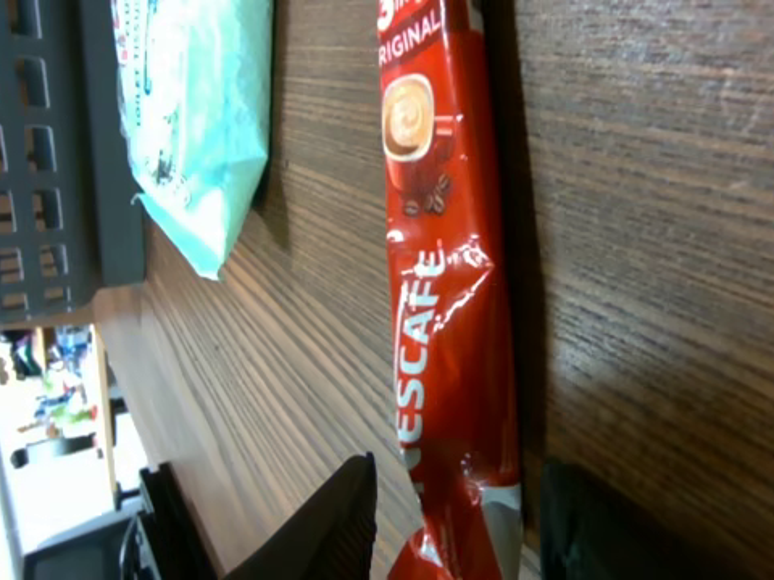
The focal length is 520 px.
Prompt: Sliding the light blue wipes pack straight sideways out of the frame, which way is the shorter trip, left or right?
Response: Left

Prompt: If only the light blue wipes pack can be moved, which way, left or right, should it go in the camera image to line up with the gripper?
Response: Right

